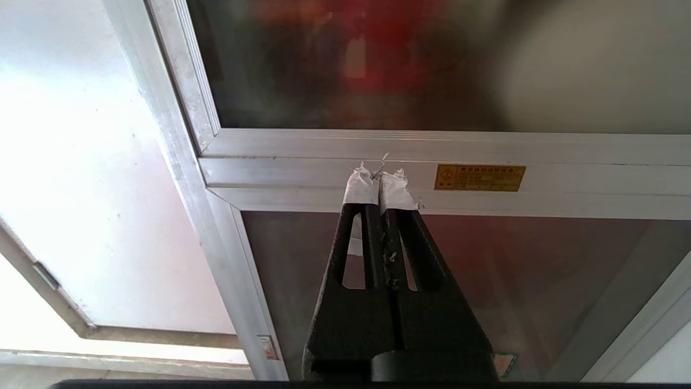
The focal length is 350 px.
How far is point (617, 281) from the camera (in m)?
0.46
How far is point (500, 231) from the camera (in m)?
0.42
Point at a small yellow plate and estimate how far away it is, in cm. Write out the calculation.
Location: (479, 178)
Endpoints: (436, 177), (523, 179)
Size in pixels = sqrt((523 - 436)^2 + (179 - 177)^2) = 87 px
Real size ≈ 9.2 cm
Depth = focal length * real size / size in pixels = 350 * 9.2 / 87 = 37.0 cm
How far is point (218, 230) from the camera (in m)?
0.46
